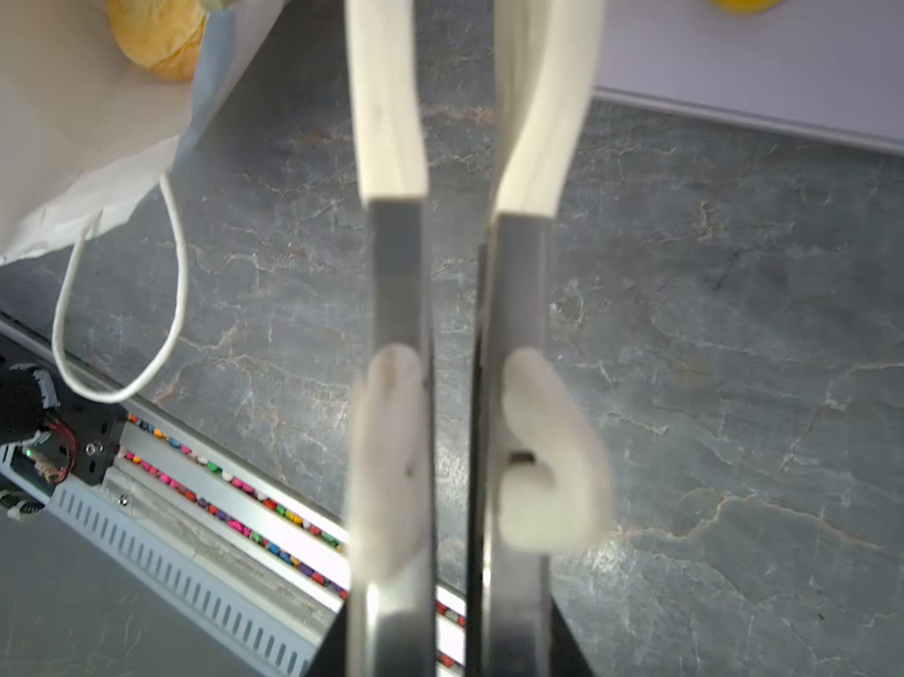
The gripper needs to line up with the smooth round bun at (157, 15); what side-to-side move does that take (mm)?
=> Left: 191 mm.
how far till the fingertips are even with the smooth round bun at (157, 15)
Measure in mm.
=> 297 mm.
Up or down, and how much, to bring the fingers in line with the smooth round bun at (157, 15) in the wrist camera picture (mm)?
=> Up: 123 mm.
